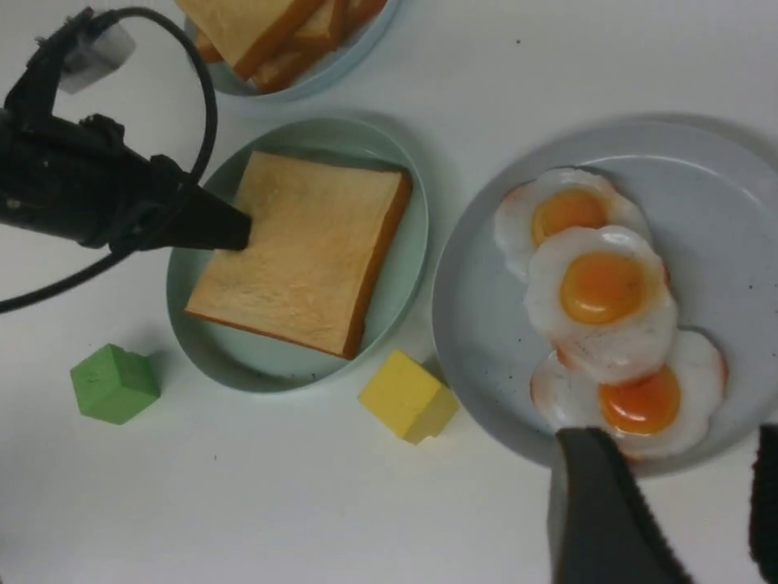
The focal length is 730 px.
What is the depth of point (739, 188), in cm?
36.5
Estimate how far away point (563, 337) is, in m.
0.362
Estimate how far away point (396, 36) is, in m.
0.504
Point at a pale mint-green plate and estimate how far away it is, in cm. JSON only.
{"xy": [247, 362], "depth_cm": 46.1}
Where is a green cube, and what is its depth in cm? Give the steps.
Position in the image: (114, 380)
Edges: (79, 409), (148, 361)
Apparent size = √((148 - 79)² + (409 - 361)²) = 84 px
Actual size ≈ 5.2 cm
Distance = focal length · actual size / apparent size = 730 · 5.2 / 84 = 45.2 cm
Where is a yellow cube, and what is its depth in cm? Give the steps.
Position in the image: (406, 398)
Edges: (376, 374), (443, 428)
Apparent size = √((443 - 376)² + (428 - 374)²) = 86 px
Actual size ≈ 4.6 cm
Distance = focal length · actual size / apparent size = 730 · 4.6 / 86 = 39.0 cm
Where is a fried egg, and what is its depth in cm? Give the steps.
Position in the image: (571, 199)
Edges: (495, 240), (623, 197)
Apparent size = √((623 - 495)² + (240 - 197)²) = 135 px
Actual size ≈ 7.0 cm
Distance = focal length · actual size / apparent size = 730 · 7.0 / 135 = 37.9 cm
